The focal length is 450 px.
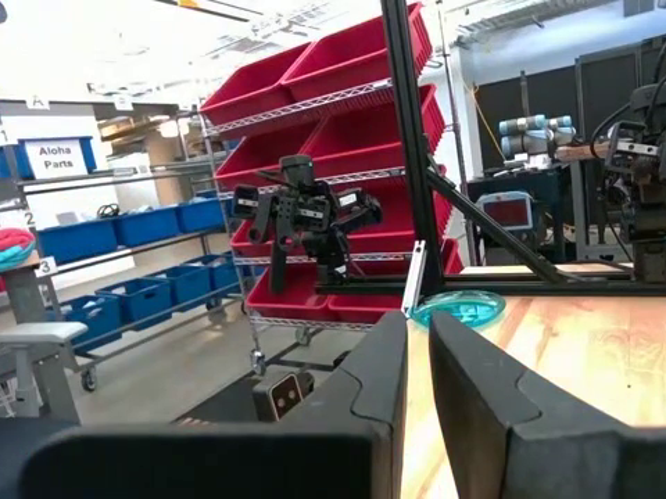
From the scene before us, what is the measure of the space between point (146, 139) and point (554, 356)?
15.031 ft

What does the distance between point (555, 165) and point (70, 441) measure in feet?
9.278

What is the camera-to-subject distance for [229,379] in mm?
2667

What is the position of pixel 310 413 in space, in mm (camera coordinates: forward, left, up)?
(61, 3, -22)

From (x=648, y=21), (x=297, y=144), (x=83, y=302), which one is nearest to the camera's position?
(x=297, y=144)

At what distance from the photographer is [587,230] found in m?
2.603

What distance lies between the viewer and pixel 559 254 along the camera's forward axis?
274.5cm

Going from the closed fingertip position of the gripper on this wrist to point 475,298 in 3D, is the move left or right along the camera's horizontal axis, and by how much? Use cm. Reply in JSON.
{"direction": "right", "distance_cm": 22.3}

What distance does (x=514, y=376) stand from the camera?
7.0 centimetres

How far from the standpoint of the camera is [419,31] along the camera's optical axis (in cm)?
183.1

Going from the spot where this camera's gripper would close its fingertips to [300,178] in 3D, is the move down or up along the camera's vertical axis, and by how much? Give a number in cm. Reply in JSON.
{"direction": "up", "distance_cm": 16.0}

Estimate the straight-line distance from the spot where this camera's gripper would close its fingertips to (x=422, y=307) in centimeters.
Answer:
67.2

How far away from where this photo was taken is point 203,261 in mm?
3858

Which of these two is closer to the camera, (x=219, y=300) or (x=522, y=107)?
(x=219, y=300)

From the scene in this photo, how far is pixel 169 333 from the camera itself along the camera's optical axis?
3.738m

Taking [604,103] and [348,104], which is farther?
[604,103]

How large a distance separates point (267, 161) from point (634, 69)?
11.828ft

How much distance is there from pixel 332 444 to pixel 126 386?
125.45 inches

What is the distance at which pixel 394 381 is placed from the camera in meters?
0.070

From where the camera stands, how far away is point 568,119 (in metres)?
3.255

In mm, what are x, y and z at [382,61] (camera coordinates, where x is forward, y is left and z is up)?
(1660, -187, 699)

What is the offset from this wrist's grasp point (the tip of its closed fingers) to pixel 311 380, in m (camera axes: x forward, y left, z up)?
(0.439, 0.045, -0.140)

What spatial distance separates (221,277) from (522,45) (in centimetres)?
379.3

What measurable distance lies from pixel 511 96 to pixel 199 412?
161.53 inches

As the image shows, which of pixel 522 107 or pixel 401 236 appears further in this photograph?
pixel 522 107

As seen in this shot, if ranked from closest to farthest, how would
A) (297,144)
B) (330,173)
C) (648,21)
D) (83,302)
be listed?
(330,173)
(297,144)
(83,302)
(648,21)

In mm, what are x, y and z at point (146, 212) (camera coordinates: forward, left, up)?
(3461, 1371, 272)
